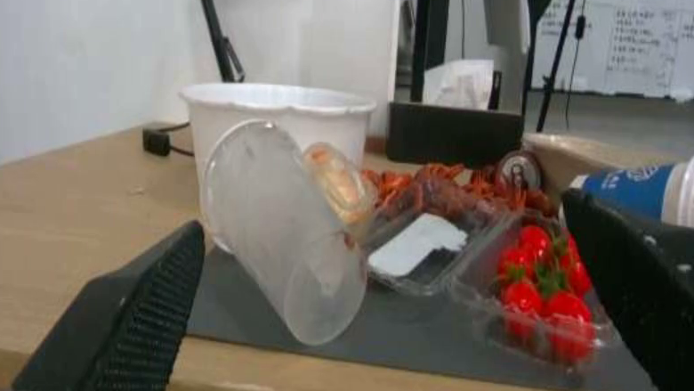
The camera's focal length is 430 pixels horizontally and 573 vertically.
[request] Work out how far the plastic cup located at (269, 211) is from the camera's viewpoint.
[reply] Its depth is about 27cm.
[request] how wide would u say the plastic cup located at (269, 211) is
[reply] Around 7cm, I'd say.
